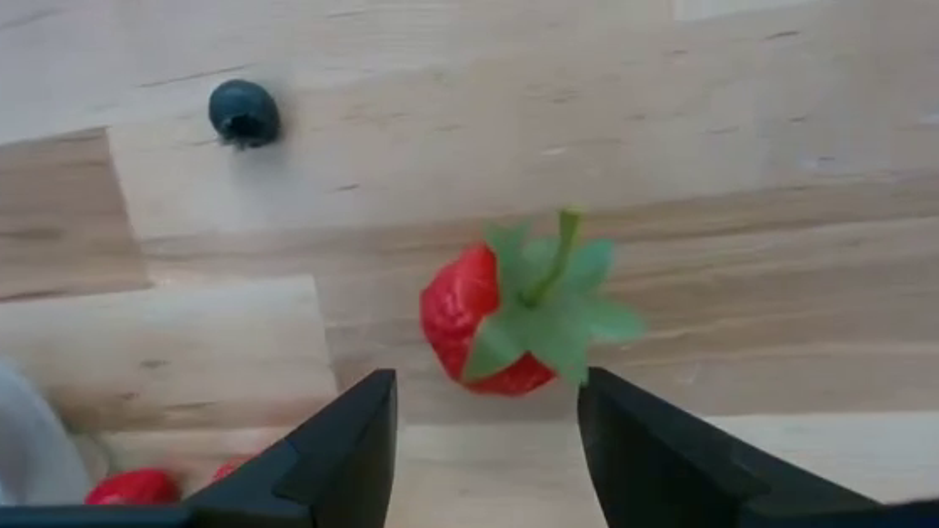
<question>Tell me how wide the small black berry is.</question>
<answer>14 millimetres</answer>
<question>Let me know the depth of the small black berry.
Options: 251 millimetres | 121 millimetres</question>
<answer>121 millimetres</answer>
